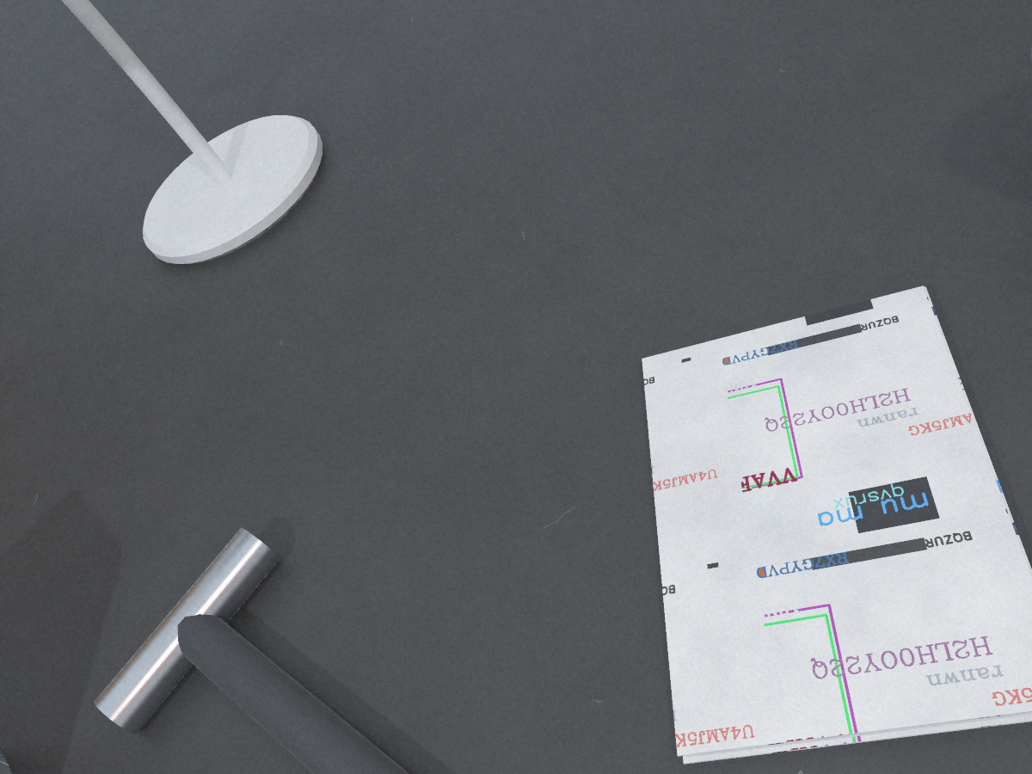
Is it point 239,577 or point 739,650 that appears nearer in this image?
point 739,650

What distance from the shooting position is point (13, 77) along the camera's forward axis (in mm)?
1258

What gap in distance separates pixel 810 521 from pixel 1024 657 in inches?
3.69

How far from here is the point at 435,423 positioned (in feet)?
1.783

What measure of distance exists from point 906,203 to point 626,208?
6.44 inches

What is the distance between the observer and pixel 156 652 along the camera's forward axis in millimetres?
484

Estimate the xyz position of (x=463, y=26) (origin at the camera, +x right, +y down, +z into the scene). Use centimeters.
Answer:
(-4.6, -31.4, 83.6)

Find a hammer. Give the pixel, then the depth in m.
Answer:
(236, 670), 0.456 m

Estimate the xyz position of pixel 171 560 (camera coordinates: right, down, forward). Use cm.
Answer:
(-20.1, 10.1, 56.0)

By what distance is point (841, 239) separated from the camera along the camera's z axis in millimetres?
508

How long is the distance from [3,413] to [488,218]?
410 millimetres

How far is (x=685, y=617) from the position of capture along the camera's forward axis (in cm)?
39.9

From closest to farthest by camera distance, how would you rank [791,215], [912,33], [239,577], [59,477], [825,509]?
[825,509], [239,577], [791,215], [912,33], [59,477]

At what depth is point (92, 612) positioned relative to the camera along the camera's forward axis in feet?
1.835

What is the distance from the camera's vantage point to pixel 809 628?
375 mm

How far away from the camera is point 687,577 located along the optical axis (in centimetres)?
41.0

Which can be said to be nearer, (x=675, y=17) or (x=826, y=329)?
(x=826, y=329)

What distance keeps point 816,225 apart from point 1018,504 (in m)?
0.196
